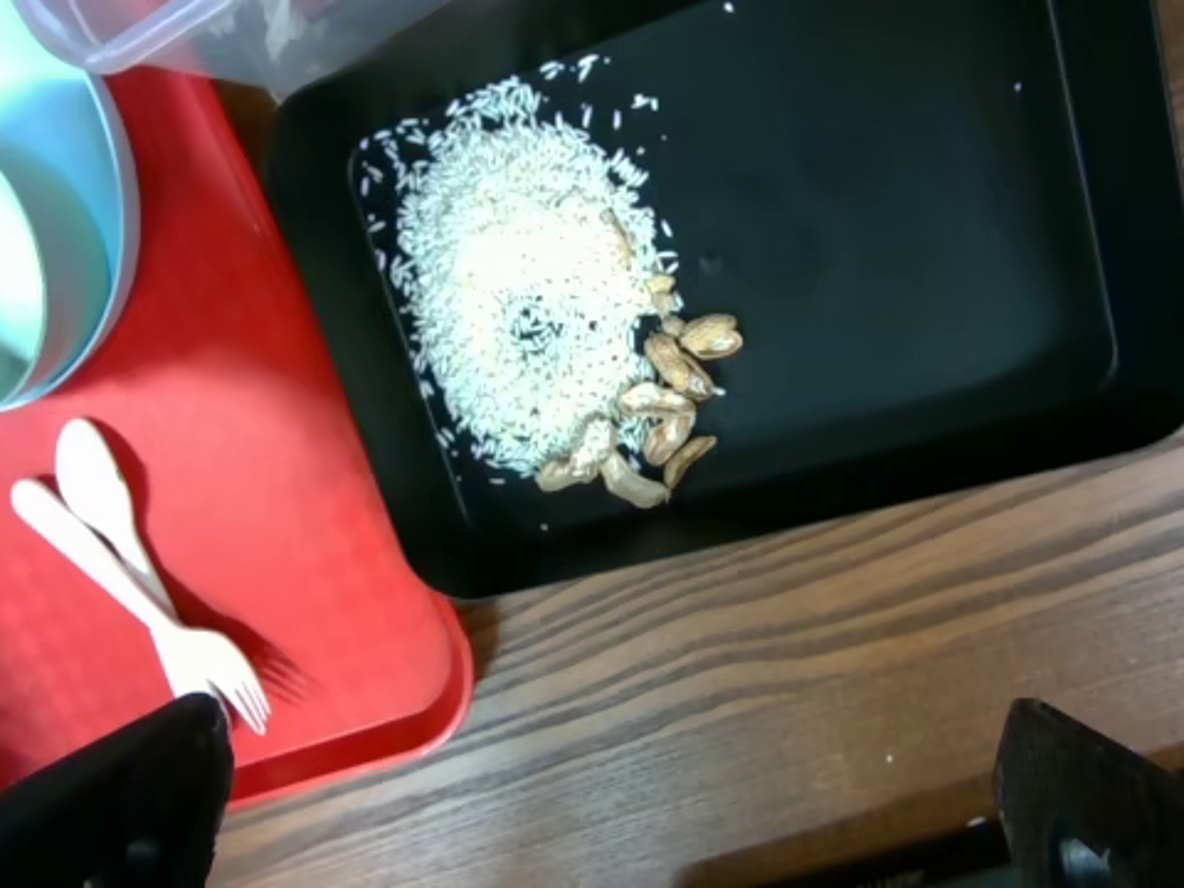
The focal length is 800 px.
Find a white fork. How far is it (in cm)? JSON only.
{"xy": [201, 645], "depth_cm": 35.8}
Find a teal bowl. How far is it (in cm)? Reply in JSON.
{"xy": [18, 307], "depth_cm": 34.3}
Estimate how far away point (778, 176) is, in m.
0.276
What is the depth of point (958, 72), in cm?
25.9
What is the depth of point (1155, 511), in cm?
28.2
